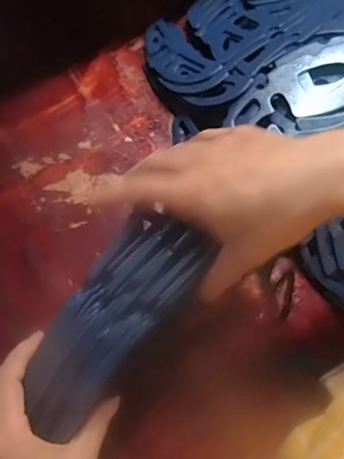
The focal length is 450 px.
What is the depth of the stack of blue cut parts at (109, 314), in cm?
28.4
